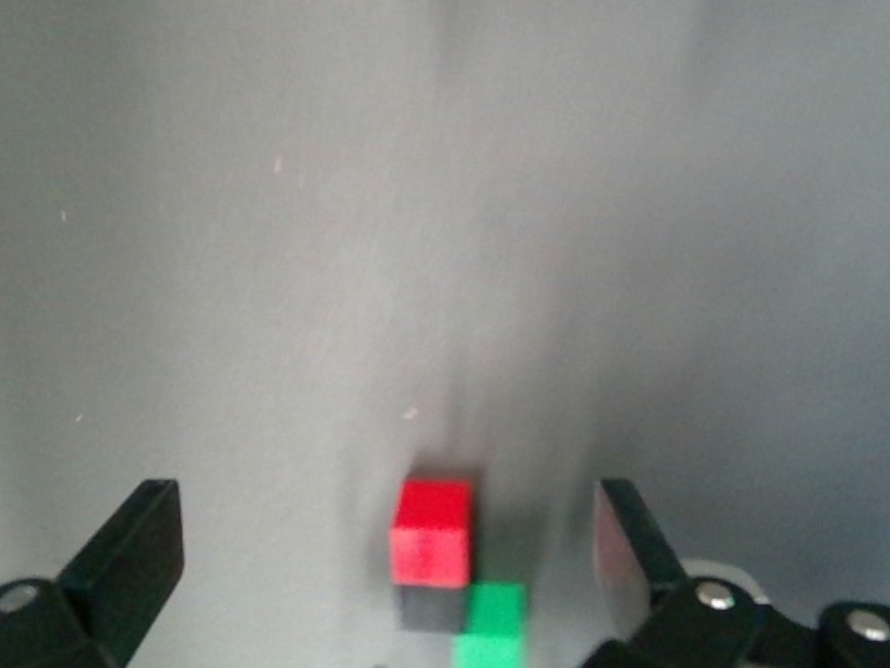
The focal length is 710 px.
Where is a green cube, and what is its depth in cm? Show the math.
Position in the image: (491, 647)
Edges: (462, 634), (524, 634)
Span in pixels = 524 - 462 = 62 px
Actual span ≈ 3.1 cm
Distance = focal length · actual span / span in pixels = 710 · 3.1 / 62 = 35.5 cm
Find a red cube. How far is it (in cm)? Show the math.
Position in the image: (434, 513)
Edges: (431, 480), (431, 584)
Span in pixels = 584 - 480 = 104 px
Actual span ≈ 4.8 cm
Distance = focal length · actual span / span in pixels = 710 · 4.8 / 104 = 32.8 cm
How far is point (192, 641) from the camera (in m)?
0.425
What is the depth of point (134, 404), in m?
0.365
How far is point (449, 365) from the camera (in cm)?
33.8
